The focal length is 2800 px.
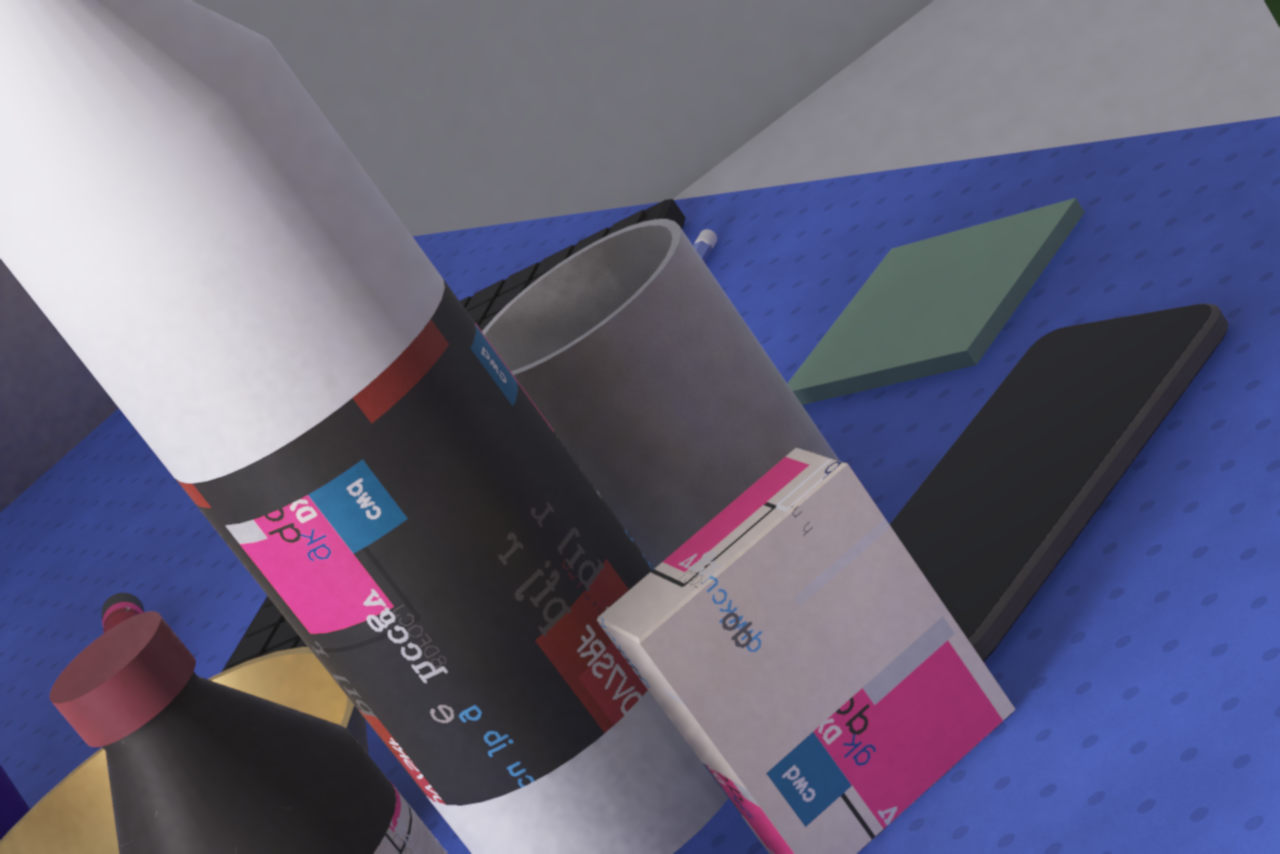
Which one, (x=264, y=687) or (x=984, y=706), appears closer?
(x=984, y=706)

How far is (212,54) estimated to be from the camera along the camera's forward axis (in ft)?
2.260

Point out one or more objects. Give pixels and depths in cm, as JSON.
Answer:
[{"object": "box", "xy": [808, 660], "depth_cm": 68.3}, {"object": "tile", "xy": [934, 304], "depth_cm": 94.1}]

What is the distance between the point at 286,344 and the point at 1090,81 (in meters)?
2.500

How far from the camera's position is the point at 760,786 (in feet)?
2.240

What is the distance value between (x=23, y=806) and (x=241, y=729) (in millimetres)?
471

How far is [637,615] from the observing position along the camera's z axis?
2.222 ft

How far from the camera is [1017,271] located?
3.028ft

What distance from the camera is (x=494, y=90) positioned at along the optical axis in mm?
3540

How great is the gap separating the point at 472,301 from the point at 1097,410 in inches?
18.39

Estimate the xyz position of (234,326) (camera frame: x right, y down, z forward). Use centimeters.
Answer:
(-10.0, -2.5, 68.8)

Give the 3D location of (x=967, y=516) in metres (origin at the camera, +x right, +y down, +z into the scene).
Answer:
(0.093, 0.025, 0.794)

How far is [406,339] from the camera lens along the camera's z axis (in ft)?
2.323

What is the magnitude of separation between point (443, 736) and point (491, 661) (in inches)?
1.08

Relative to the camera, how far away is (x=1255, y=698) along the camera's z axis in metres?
0.651

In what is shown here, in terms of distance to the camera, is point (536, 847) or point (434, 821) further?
point (434, 821)

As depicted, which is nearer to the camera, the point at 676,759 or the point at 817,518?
the point at 817,518

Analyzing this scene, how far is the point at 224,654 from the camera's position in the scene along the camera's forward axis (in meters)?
1.086
